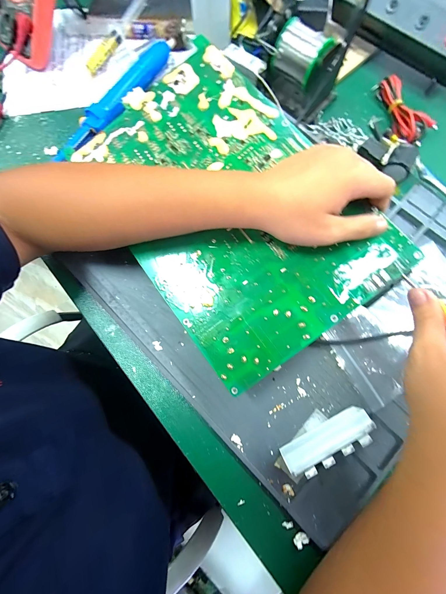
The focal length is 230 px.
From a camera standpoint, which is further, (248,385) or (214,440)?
(214,440)

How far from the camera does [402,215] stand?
0.964 feet

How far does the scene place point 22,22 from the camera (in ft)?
1.055

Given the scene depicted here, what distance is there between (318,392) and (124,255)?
0.277 meters

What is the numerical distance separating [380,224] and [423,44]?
11.94 inches

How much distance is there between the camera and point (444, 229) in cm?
28.7

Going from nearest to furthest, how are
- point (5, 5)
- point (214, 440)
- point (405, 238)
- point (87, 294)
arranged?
1. point (405, 238)
2. point (214, 440)
3. point (87, 294)
4. point (5, 5)

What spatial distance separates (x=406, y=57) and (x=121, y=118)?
1.293 ft

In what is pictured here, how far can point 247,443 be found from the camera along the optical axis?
9.57 inches

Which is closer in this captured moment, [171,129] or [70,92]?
[171,129]

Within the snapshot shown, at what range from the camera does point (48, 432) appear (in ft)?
0.705

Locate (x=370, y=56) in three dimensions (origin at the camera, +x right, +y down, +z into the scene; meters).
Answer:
(0.227, -0.369, 0.358)

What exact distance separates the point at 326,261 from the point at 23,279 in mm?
1318

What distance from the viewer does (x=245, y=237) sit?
9.39 inches

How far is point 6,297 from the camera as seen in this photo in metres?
1.070

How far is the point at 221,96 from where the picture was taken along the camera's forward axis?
25.8cm

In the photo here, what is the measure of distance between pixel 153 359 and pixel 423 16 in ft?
1.789

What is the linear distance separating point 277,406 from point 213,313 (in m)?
0.123

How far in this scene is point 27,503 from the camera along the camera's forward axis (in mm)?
163

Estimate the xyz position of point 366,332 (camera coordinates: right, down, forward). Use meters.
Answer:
(0.162, 0.040, 0.263)

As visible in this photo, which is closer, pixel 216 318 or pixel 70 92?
pixel 216 318

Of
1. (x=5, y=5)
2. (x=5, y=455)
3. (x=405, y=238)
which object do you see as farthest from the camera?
(x=5, y=5)

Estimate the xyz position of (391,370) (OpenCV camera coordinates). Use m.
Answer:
(0.185, 0.081, 0.256)
